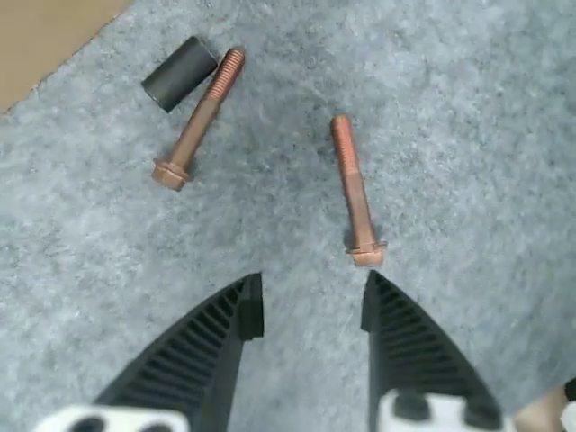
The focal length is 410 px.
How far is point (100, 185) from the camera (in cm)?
20.1
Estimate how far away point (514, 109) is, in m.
0.22
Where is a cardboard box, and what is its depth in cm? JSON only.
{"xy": [44, 28], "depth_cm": 17.4}
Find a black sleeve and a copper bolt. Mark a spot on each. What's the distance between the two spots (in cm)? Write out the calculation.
Black sleeve: pixel (179, 74), depth ~ 18.8 cm
Copper bolt: pixel (352, 190), depth ~ 20.1 cm
Offset across the image ~ 9.7 cm
Depth offset = 20.1 - 18.8 = 1.3 cm
Straight-line distance = sqrt(offset across the image**2 + depth offset**2) = sqrt(9.7**2 + 1.3**2) = 9.8 cm
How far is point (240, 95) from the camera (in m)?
0.21
